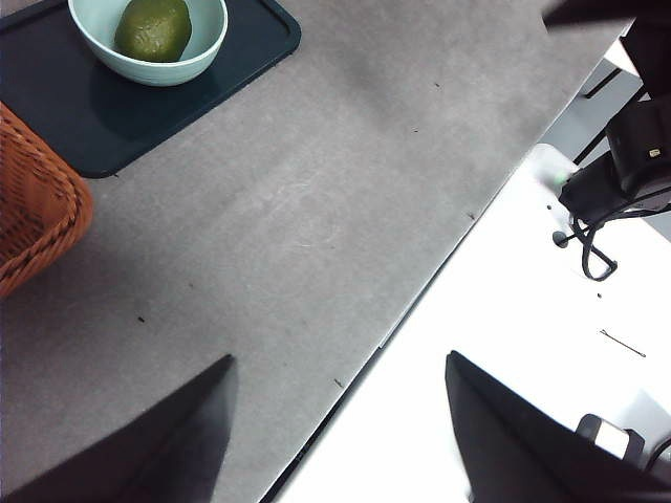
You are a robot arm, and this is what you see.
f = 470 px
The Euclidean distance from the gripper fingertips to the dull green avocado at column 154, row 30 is 39 centimetres.
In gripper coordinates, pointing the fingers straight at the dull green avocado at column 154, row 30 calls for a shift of 16 centimetres to the left and 10 centimetres up.
